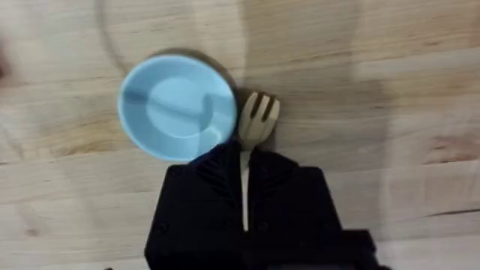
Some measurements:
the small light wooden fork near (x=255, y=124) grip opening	0.026 m
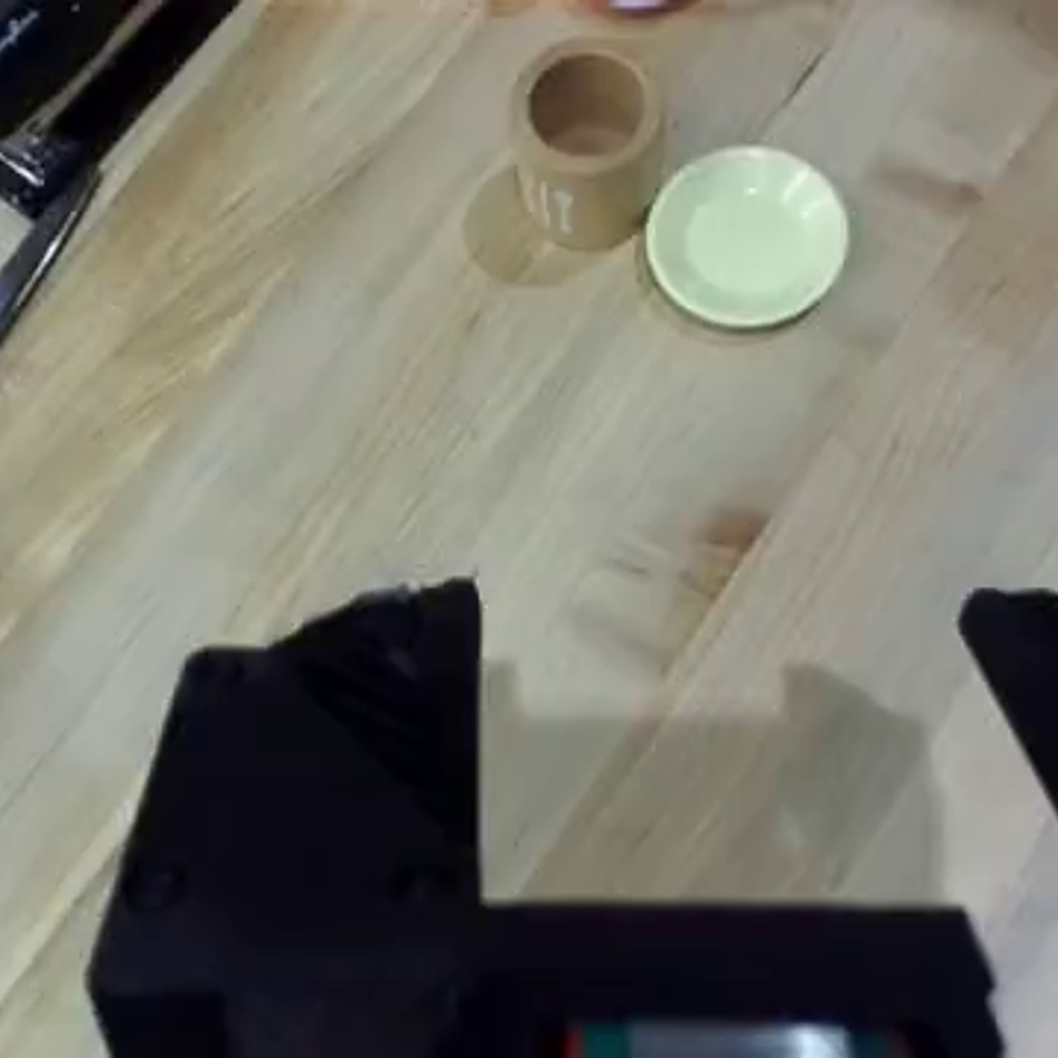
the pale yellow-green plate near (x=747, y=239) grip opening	0.078 m
